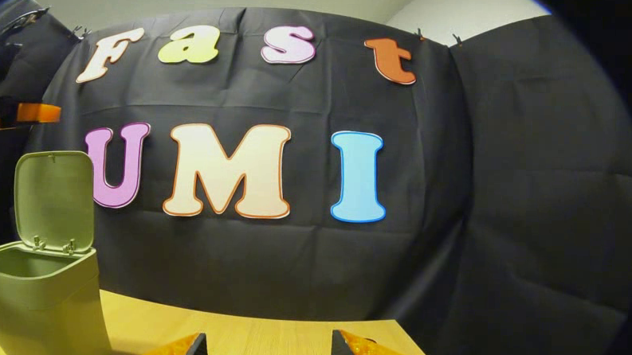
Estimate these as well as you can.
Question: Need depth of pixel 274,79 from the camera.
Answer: 0.79 meters

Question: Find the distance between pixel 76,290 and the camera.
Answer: 0.20 meters

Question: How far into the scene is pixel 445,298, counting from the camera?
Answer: 0.78 meters

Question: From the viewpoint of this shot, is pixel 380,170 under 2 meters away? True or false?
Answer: true

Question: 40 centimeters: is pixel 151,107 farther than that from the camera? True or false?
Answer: true

